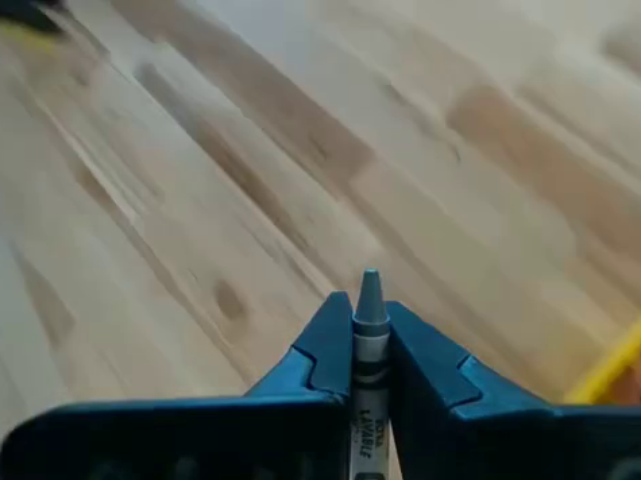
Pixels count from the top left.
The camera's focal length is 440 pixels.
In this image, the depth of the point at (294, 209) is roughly 322 mm.
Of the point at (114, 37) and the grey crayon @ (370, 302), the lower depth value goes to the grey crayon @ (370, 302).
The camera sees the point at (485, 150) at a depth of 281 mm.
